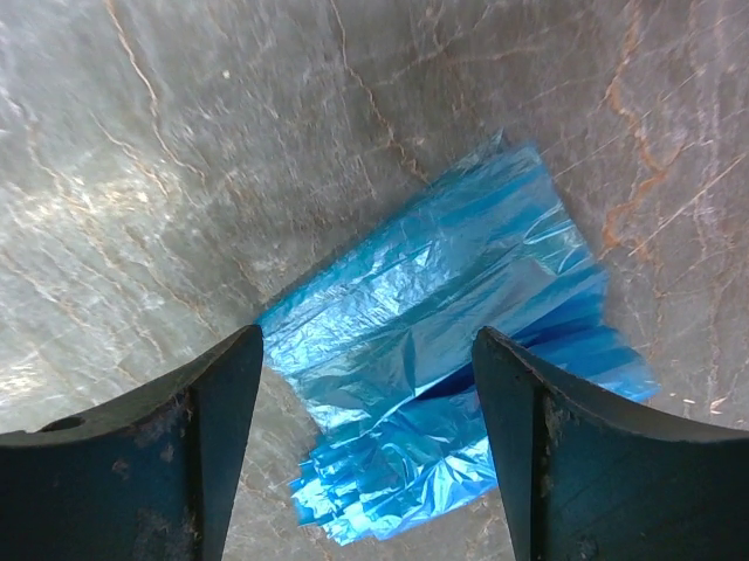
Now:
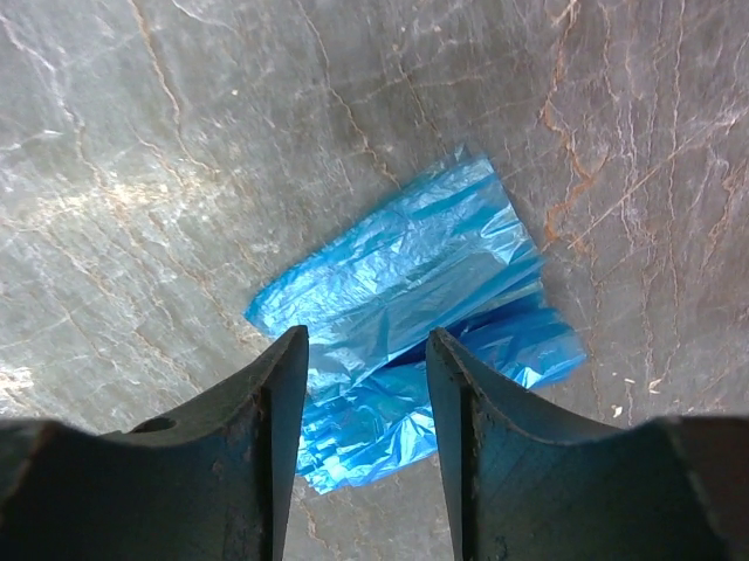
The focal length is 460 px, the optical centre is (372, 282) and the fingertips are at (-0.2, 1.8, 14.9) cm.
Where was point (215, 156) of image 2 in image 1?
[205, 155]
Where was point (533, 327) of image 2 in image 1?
[591, 353]
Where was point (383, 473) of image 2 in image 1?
[414, 524]
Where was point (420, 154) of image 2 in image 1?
[458, 148]
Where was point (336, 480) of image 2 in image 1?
[358, 531]
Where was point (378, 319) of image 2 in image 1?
[402, 345]
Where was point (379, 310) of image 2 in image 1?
[403, 334]
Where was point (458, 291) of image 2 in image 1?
[497, 310]
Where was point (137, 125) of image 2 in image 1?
[104, 119]
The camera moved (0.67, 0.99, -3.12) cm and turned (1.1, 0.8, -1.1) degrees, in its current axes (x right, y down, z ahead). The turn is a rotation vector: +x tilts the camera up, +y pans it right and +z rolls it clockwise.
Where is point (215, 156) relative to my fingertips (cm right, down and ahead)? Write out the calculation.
Same point in image 1: (205, 155)
Lens distortion: small
With the camera's turn undone = (205, 155) rotated by (-1.1, -0.8, 1.1) degrees = (201, 161)
Disparity in x = 201 - 215 = -14 px
Pixels from centre = 201 - 372 = -171 px
Depth = (focal length · move right - pixels from centre · move ahead) / disparity = (460 · 0.67 - (-171) · (-3.12)) / (-14) = (308.2 - 533.52) / (-14) = -225.32 / (-14) = 16.1 cm
Right of the camera = (x - centre x) · depth / focal length = (215 - 372) · 16.1 / 460 = -5.5 cm
Down from the camera = (y - centre y) · depth / focal length = (156 - 282) · 16.1 / 460 = -4.4 cm
From the fingertips = (right, down, depth) - fingertips = (-5.5, -4.4, 16.1) - (-0.2, 1.8, 14.9) = (-5.3, -6.2, 1.2) cm
Between the fingers? no
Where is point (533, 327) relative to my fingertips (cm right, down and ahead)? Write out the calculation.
Same point in image 1: (591, 353)
Lens distortion: small
With the camera's turn undone = (591, 353) rotated by (-1.1, -0.8, 1.1) degrees = (582, 366)
Disparity in x = 582 - 533 = 49 px
Pixels from centre = 582 - 372 = 210 px
Depth = (focal length · move right - pixels from centre · move ahead) / disparity = (460 · 0.67 - 210 · (-3.12)) / 49 = (308.2 - (-655.2)) / 49 = 963.4 / 49 = 19.7 cm
Right of the camera = (x - centre x) · depth / focal length = (533 - 372) · 19.7 / 460 = 6.9 cm
Down from the camera = (y - centre y) · depth / focal length = (327 - 282) · 19.7 / 460 = 1.9 cm
From the fingertips = (right, down, depth) - fingertips = (6.9, 1.9, 19.7) - (-0.2, 1.8, 14.9) = (7.1, 0.1, 4.8) cm
Between the fingers? no
